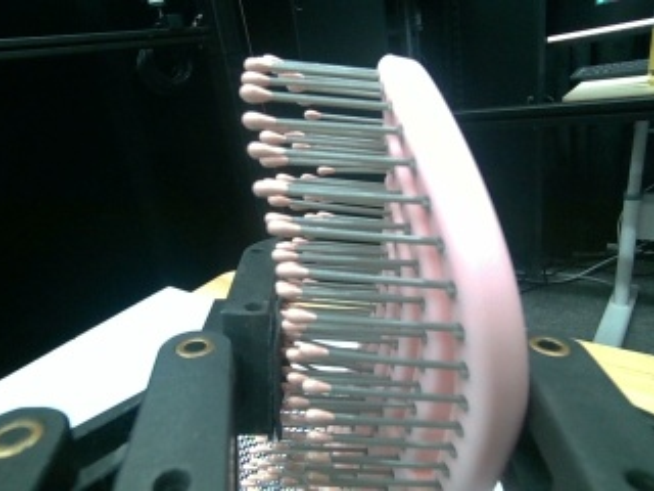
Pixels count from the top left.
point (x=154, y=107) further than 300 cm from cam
Nope
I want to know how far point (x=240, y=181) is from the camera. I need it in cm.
141.3 cm
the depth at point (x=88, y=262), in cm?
114.5 cm
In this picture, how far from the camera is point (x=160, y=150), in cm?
125.7 cm
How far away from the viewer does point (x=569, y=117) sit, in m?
0.856 m
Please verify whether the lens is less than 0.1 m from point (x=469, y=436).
Yep
